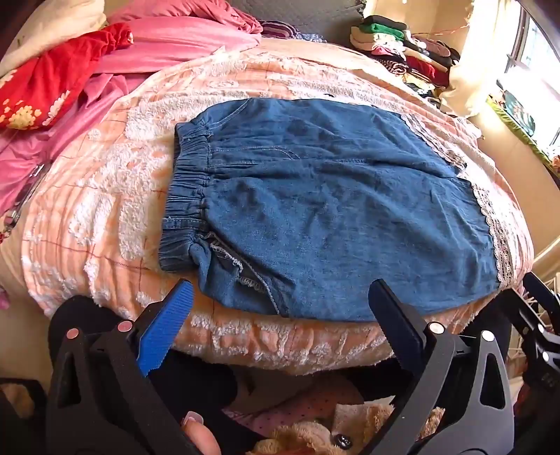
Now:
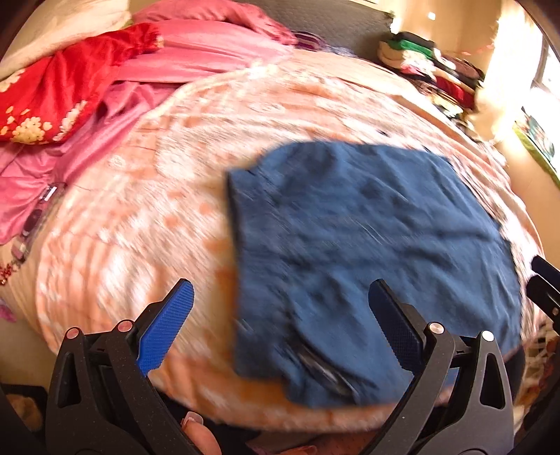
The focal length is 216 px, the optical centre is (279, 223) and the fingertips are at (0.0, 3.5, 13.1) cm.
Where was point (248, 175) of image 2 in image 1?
[190, 125]
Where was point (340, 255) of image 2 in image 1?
[256, 169]
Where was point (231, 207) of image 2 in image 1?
[176, 149]
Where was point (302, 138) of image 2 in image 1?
[242, 99]
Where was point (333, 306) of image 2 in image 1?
[245, 205]
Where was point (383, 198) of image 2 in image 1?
[310, 135]
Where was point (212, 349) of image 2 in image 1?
[146, 249]
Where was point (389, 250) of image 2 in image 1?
[308, 167]
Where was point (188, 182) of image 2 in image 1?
[148, 141]
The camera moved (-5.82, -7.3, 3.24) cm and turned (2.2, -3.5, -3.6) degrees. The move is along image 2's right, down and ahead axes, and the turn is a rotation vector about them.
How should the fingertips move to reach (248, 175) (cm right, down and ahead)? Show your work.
Match in image 1: (190, 125)
Lens distortion: too large to triangulate
Depth by eye: about 22.1 cm
Right of the camera: about -3.3 cm
Down from the camera: about -5.0 cm
From the fingertips = (right, down, depth) - fingertips = (-3.3, -5.0, 22.1) - (0.0, 3.5, 13.1) = (-3.3, -8.5, 9.0) cm
Is that point where the fingertips would close? no
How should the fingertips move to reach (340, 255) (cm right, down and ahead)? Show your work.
Match in image 1: (256, 169)
Lens distortion: small
With the camera's turn undone = (256, 169) rotated by (-2.2, 3.5, 3.6) degrees = (273, 177)
Disparity in y = 177 - 255 = -78 px
Pixels from centre = 177 - 223 = -46 px
Depth = (focal length * move down - pixels from centre * move ahead) / disparity = (216 * (-7.3) - (-46) * 3.24) / (-78) = (-1576.8 - (-149.04)) / (-78) = -1427.76 / (-78) = 18.3 cm
Right of the camera: about 5.3 cm
Down from the camera: about 2.8 cm
From the fingertips = (right, down, depth) - fingertips = (5.3, 2.8, 18.3) - (0.0, 3.5, 13.1) = (5.3, -0.7, 5.2) cm
Is that point where the fingertips would close? no
